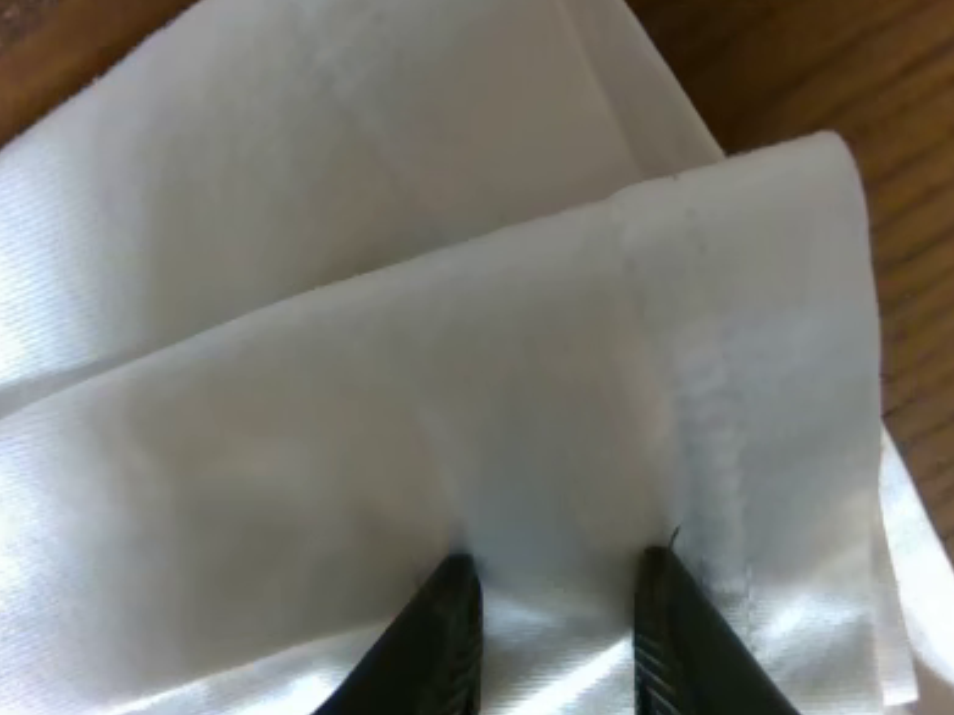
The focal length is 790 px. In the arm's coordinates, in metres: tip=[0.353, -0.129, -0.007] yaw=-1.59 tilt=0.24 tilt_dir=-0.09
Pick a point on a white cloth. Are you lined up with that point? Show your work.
White cloth: pixel (298, 337)
Spot straight below the gripper: (557, 616)
Gap right in the image: about -0.029 m
Gap up in the image: about 0.033 m
Image right, in the arm's axes = (cos(yaw), sin(yaw)) = (cos(-1.59), sin(-1.59)) = (-0.019, -1.000)
Image up, in the arm's axes = (-sin(yaw), cos(yaw)) = (1.000, -0.019)
Move = gap right * image right + gap up * image up = -0.029 * (-0.019, -1.000) + 0.033 * (1.000, -0.019) = (0.034, 0.028) m
New position = tip + move = (0.353, -0.129) + (0.034, 0.028) = (0.387, -0.101) m
Distance to move = sqrt(0.034^2 + 0.028^2) = 0.044 m
Lined up (within 0.02 m)? 0.044 >= 0.02, so no
